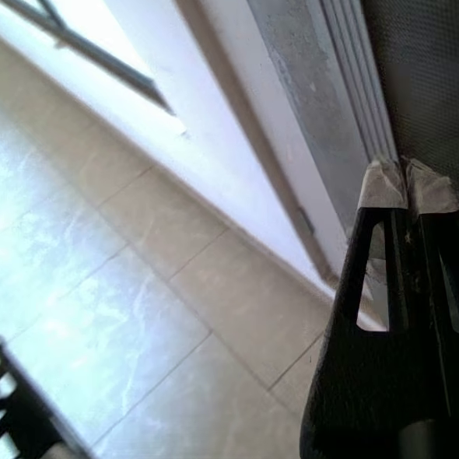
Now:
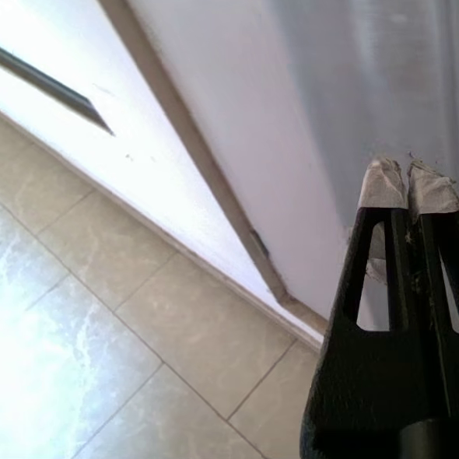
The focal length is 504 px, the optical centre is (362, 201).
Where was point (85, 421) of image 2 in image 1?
[139, 380]
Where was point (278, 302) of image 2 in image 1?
[322, 279]
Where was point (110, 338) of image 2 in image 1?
[163, 305]
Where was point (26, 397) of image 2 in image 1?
[87, 355]
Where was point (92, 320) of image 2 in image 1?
[148, 289]
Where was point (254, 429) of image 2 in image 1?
[294, 398]
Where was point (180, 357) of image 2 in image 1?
[227, 327]
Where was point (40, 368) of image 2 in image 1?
[99, 330]
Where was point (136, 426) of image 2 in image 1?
[185, 388]
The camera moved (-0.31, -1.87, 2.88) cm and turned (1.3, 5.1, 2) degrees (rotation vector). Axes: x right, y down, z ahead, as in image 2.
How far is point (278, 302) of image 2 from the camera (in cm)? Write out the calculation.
Match in image 1: (322, 279)
Lens distortion: small
Without the rotation = (322, 279) rotated by (-1.3, -5.1, -2) degrees = (279, 294)
Parallax in y = 294 - 302 = -8 px, too small to triangulate
Depth ≈ 138.7 cm
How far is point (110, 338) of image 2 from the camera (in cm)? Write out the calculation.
Match in image 1: (163, 305)
Lens distortion: small
Without the rotation = (163, 305) rotated by (-1.3, -5.1, -2) degrees = (112, 329)
Parallax in y = 329 - 338 = -9 px, too small to triangulate
Depth ≈ 165.4 cm
